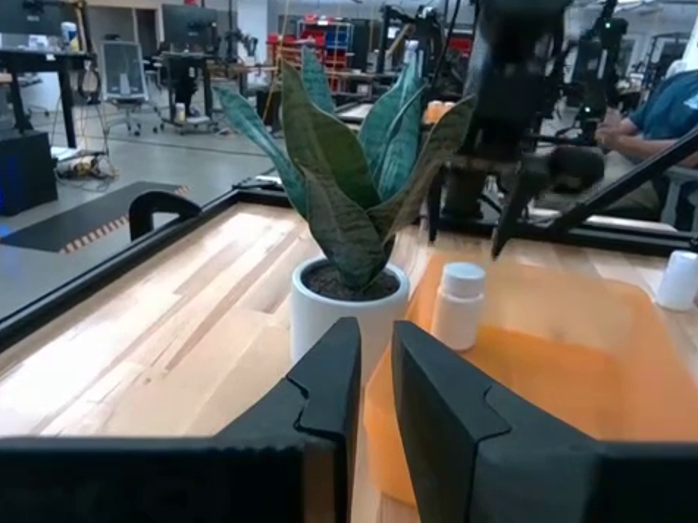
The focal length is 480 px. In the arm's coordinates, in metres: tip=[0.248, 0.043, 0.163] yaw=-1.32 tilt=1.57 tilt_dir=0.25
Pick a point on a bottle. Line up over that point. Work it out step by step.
Bottle: at (460, 306)
Spot straight below the gripper: below the image
Gap right in the image: about 0.102 m
Gap up in the image: about 0.273 m
Image right, in the arm's axes = (cos(yaw), sin(yaw)) = (cos(-1.32), sin(-1.32)) = (0.248, -0.969)
Image up, in the arm's axes = (-sin(yaw), cos(yaw)) = (0.969, 0.248)
Move = gap right * image right + gap up * image up = 0.102 * (0.248, -0.969) + 0.273 * (0.969, 0.248) = (0.290, -0.031) m
New position = tip + move = (0.248, 0.043) + (0.290, -0.031) = (0.538, 0.012) m
Length of the move = sqrt(0.290^2 + (-0.031)^2) = 0.292 m
Already lined up (within 0.02 m)? 0.292 >= 0.02, so no
